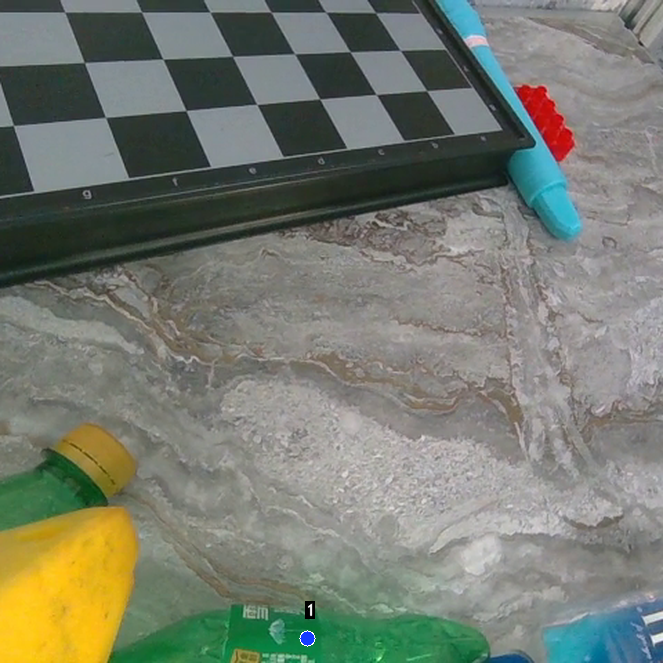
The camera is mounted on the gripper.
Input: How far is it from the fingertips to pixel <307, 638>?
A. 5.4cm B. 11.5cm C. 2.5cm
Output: B
